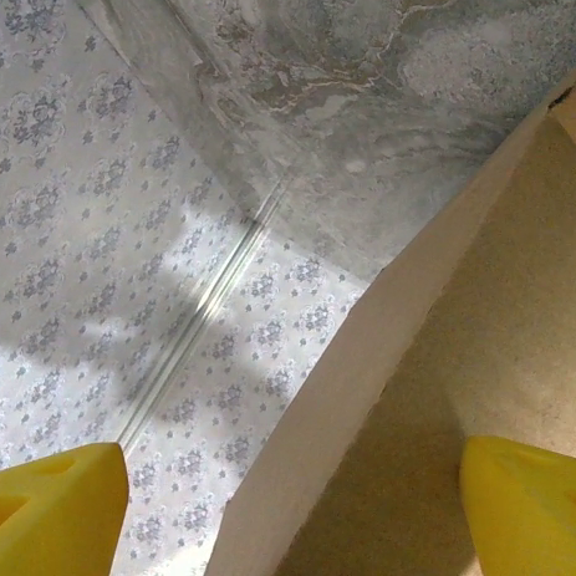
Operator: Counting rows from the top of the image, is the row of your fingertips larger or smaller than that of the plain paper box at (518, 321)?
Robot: The row number is larger for the fingertips.
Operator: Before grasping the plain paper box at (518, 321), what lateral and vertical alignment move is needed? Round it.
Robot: Shift 5cm to the right and 2cm up.
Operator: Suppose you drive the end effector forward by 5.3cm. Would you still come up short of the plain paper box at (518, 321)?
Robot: nope
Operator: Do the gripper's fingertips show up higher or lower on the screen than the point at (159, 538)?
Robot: The gripper's fingertips are higher in the picture.
